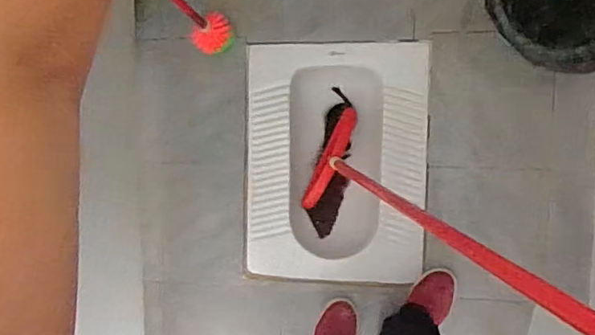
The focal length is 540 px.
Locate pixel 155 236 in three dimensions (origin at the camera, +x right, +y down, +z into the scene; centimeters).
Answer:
(-36.0, 17.5, 137.1)

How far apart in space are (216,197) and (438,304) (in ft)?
2.023

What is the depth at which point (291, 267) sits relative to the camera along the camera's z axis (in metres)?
1.423

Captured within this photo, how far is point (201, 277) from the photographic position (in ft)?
4.703

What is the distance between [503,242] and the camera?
1.258 m

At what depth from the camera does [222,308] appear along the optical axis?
56.88 inches

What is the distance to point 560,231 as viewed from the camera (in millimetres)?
1242

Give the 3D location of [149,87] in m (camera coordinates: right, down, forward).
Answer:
(-0.347, -0.187, 1.272)

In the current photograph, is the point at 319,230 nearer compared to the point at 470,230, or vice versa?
the point at 470,230

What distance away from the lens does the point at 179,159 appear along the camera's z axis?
1.369 meters

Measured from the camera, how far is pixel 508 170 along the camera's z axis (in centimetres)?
127.6

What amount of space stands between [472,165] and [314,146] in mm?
442

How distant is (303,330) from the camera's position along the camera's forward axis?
1432 millimetres

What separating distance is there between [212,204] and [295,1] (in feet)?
1.835

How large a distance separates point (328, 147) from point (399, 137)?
0.648 feet

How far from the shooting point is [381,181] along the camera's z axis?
134.7 cm

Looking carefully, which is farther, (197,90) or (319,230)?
(319,230)

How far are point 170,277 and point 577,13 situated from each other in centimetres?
111.1

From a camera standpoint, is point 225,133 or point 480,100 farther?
point 225,133

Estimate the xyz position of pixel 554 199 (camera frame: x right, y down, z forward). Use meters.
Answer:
(0.588, 0.074, 1.247)

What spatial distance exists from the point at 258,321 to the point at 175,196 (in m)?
0.403
